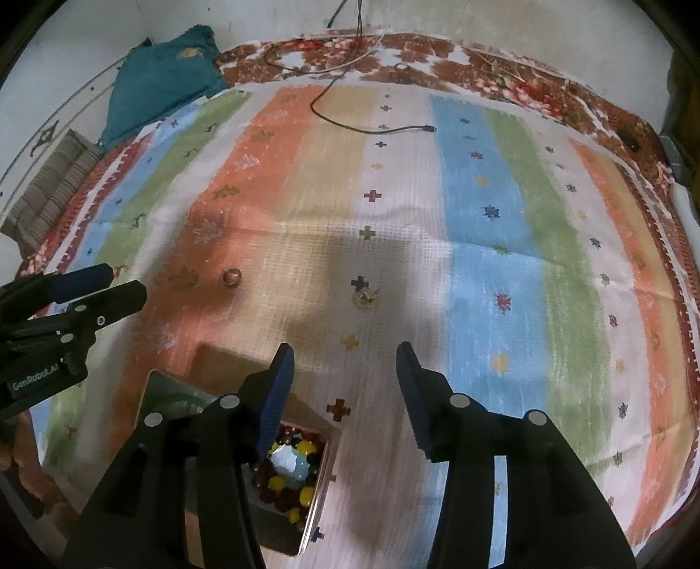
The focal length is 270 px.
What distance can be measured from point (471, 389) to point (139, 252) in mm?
419

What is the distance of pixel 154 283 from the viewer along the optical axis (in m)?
0.257

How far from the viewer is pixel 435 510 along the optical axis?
152 mm

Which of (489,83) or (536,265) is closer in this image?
(536,265)

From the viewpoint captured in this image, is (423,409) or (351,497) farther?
(351,497)

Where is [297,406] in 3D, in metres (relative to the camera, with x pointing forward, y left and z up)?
(0.205, 0.043, -0.100)

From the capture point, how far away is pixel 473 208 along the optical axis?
0.938 ft

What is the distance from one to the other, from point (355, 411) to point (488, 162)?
37.0 cm

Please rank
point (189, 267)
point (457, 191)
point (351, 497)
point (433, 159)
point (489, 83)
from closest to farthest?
point (351, 497)
point (189, 267)
point (457, 191)
point (433, 159)
point (489, 83)

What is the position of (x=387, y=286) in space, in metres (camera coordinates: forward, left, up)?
(0.248, -0.035, 0.000)

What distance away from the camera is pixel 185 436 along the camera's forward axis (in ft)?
0.203

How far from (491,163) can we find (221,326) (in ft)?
1.340

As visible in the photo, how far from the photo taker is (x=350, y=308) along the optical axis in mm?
241

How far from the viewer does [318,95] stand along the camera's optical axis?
1.420 feet

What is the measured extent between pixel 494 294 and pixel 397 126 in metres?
0.302

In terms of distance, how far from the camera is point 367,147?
1.137ft

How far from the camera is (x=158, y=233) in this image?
0.292 meters
